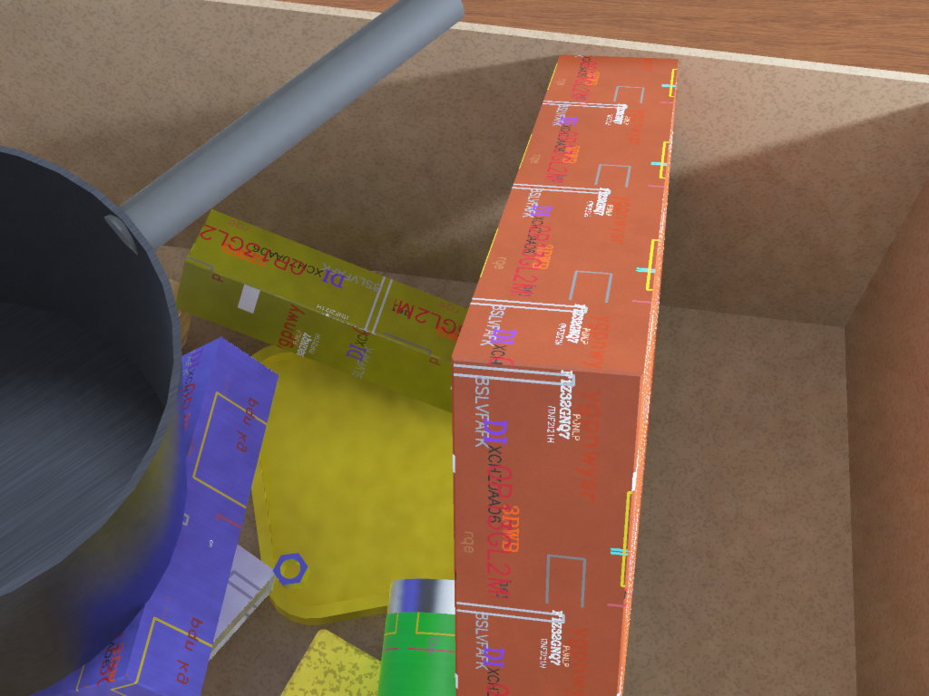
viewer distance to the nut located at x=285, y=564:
0.674 m
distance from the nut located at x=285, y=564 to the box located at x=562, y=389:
0.333 m
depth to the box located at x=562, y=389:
0.381 m
